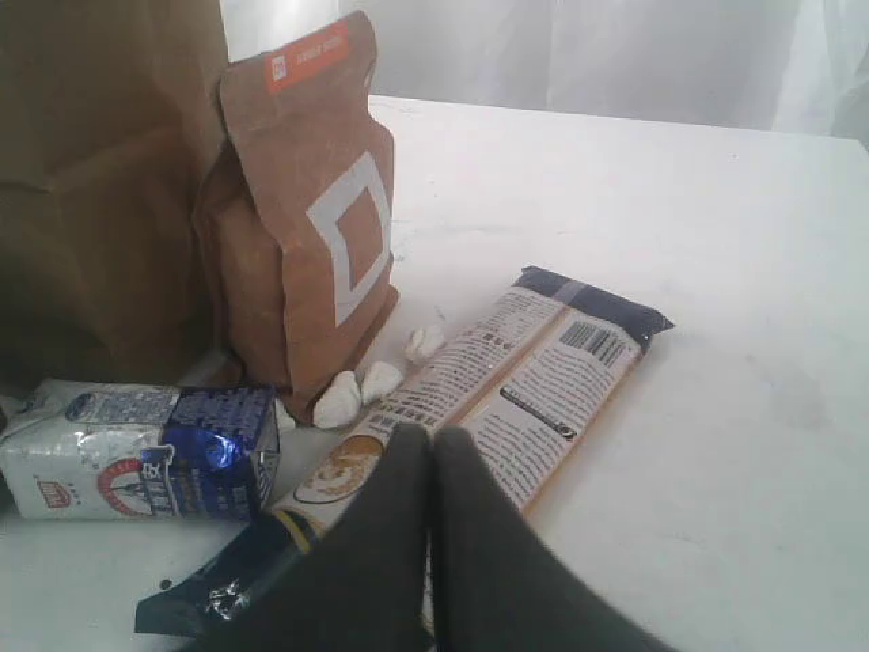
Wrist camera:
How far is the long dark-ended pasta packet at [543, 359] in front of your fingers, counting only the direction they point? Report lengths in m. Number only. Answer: 0.226
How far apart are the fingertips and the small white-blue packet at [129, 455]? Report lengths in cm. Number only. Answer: 19.6
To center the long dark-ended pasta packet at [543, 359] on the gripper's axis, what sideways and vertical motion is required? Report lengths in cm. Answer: 6.3 to the right / 8.6 down
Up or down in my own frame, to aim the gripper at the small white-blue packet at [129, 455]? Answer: down
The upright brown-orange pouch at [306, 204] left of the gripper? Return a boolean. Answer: True
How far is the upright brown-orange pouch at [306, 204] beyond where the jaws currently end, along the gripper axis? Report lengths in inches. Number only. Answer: 7.6
